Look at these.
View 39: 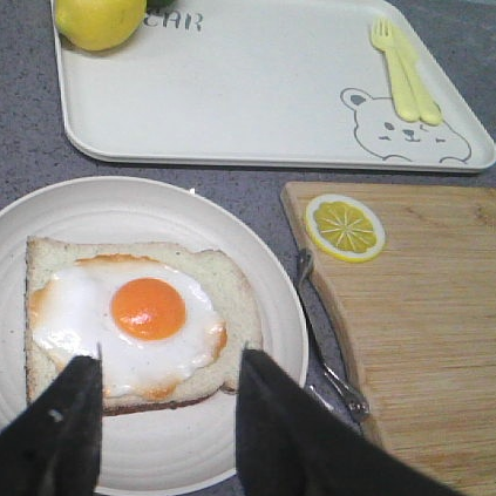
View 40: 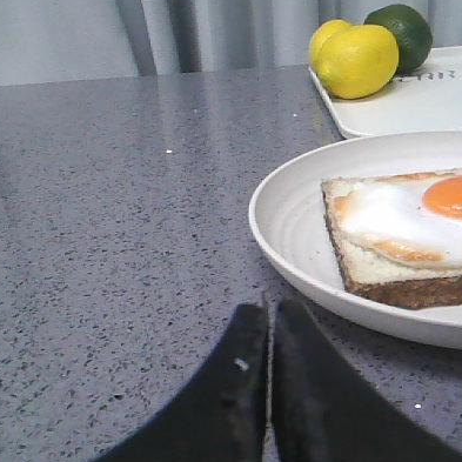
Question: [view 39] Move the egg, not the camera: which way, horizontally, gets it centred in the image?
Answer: right

